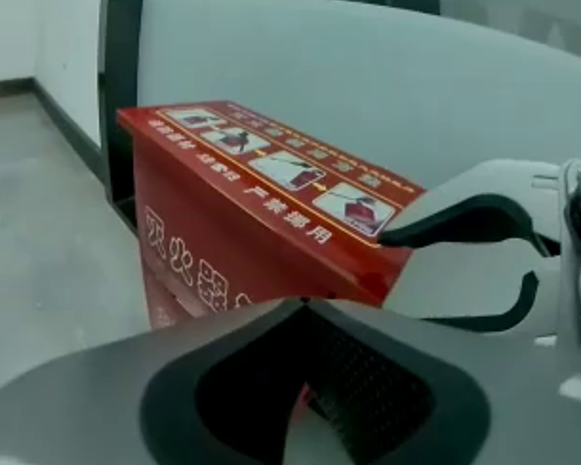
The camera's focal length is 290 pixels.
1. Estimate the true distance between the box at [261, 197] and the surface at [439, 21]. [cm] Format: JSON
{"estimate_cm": 32.1}
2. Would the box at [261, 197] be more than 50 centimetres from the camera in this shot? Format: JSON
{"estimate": false}
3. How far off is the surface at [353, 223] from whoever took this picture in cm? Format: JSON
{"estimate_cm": 22.8}
